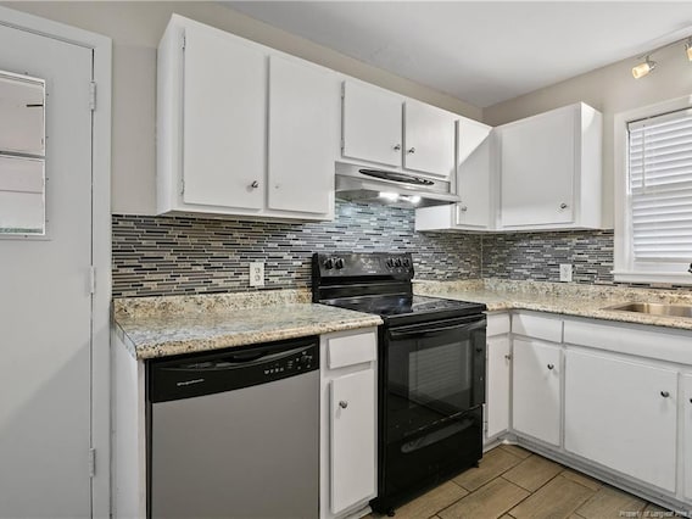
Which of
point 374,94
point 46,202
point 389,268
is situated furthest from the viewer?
point 389,268

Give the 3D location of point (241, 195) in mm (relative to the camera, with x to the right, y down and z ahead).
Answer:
(-456, -281, 1743)

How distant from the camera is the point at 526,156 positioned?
264 centimetres

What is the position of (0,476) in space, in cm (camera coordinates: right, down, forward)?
(-131, 83, 154)

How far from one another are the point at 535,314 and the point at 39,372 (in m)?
2.42

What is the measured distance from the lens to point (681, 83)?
2.21m

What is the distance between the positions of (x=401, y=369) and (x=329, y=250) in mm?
881

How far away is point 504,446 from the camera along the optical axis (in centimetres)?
240

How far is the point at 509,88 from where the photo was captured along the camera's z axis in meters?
2.86

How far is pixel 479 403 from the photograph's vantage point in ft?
7.14

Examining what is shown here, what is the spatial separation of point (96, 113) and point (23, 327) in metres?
0.91

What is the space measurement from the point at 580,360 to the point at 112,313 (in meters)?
2.29

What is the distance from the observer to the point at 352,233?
8.22ft

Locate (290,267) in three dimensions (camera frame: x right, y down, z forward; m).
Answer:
(-0.31, 0.05, 2.24)

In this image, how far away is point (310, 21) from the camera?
209 cm

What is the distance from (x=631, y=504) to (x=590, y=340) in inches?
30.4

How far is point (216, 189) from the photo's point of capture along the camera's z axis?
1676mm

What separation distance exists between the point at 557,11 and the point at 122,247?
2.38 metres

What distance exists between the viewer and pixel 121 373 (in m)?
1.56

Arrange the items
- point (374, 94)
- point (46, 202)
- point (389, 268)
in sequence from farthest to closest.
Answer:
1. point (389, 268)
2. point (374, 94)
3. point (46, 202)

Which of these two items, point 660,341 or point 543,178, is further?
point 543,178

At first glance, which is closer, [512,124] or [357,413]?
[357,413]

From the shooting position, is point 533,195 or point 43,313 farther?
point 533,195
